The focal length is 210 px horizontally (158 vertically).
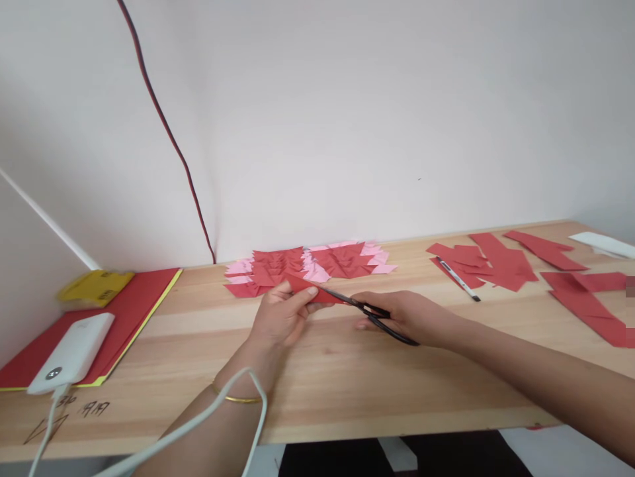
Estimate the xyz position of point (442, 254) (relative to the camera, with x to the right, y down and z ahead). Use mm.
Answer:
(270, 47, 473)

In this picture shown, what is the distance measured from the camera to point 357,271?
444mm

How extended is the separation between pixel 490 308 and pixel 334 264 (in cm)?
27.1

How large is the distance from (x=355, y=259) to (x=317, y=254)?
89 mm

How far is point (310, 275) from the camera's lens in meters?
0.445

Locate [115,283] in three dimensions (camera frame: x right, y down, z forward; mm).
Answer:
(-509, 152, 495)

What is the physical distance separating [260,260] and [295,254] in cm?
8.6

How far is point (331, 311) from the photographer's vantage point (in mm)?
378

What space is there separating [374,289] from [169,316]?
41.8 cm

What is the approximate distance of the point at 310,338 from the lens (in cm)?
33.6

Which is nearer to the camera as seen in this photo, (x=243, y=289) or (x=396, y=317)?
(x=396, y=317)

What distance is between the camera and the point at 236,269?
48.7 centimetres

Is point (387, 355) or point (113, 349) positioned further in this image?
point (113, 349)

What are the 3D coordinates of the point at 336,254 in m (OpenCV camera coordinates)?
(0.041, 0.048, 0.479)

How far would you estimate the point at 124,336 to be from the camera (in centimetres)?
37.7

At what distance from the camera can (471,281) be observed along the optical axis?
15.74 inches

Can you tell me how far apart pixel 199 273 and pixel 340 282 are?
35.1 cm

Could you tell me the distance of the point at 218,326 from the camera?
0.381m

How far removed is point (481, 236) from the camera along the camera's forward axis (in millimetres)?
513

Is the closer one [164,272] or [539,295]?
[539,295]

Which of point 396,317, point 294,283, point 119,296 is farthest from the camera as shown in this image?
point 119,296

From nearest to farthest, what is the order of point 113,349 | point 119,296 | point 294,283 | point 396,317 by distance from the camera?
point 396,317, point 294,283, point 113,349, point 119,296

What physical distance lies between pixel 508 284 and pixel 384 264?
20.6cm
